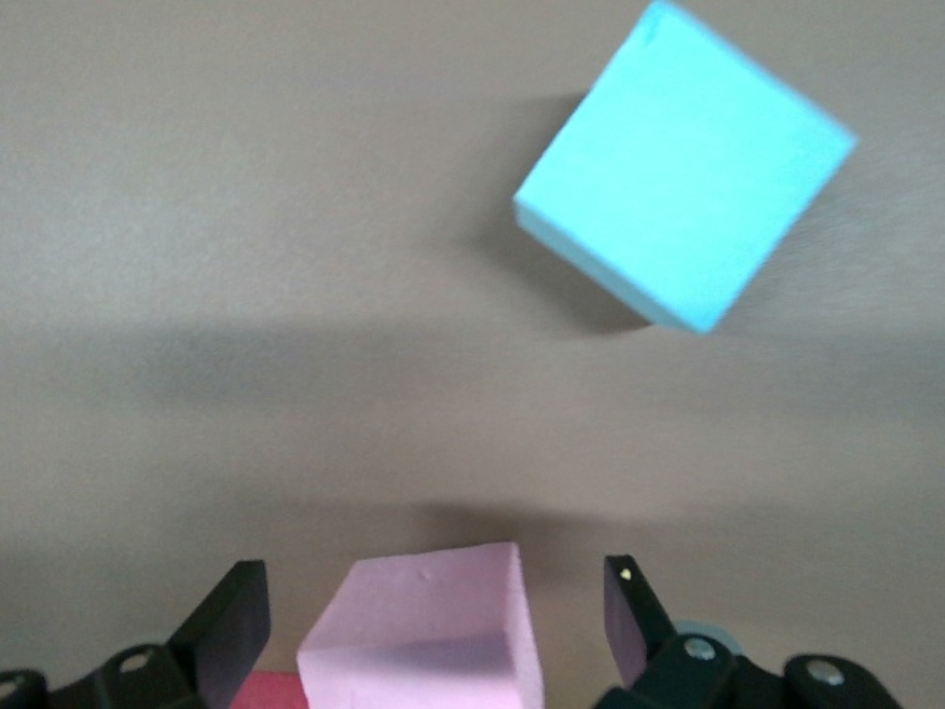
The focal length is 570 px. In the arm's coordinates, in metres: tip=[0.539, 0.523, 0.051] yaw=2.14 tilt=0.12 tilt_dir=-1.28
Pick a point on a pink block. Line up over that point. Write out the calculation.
Pink block: pixel (421, 631)
Going straight down, the gripper lands at: (462, 503)
Error right in the picture ≈ -0.003 m
Error up in the picture ≈ -0.014 m
Picture right, in the arm's axes = (cos(yaw), sin(yaw)) = (cos(2.14), sin(2.14)) = (-0.539, 0.842)
Picture up, in the arm's axes = (-sin(yaw), cos(yaw)) = (-0.842, -0.539)
Move = error right × picture right + error up × picture up = -0.003 × (-0.539, 0.842) + (-0.014) × (-0.842, -0.539) = (0.013, 0.005) m
New position = tip + move = (0.539, 0.523) + (0.013, 0.005) = (0.552, 0.528) m
Distance to move = √(0.013² + 0.005²) = 0.014 m
Lined up before moving (within 0.02 m)? 0.014 < 0.02, so yes
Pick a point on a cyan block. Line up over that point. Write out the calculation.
Cyan block: pixel (690, 158)
Going straight down, the gripper lands at: (462, 503)
Error right in the picture ≈ 0.066 m
Error up in the picture ≈ 0.109 m
Picture right, in the arm's axes = (cos(yaw), sin(yaw)) = (cos(2.14), sin(2.14)) = (-0.539, 0.842)
Picture up, in the arm's axes = (-sin(yaw), cos(yaw)) = (-0.842, -0.539)
Move = error right × picture right + error up × picture up = 0.066 × (-0.539, 0.842) + 0.109 × (-0.842, -0.539) = (-0.127, -0.003) m
New position = tip + move = (0.539, 0.523) + (-0.127, -0.003) = (0.412, 0.520) m
Distance to move = √((-0.127)² + (-0.003)²) = 0.127 m
Lined up before moving (within 0.02 m)? 0.127 ≥ 0.02, so no
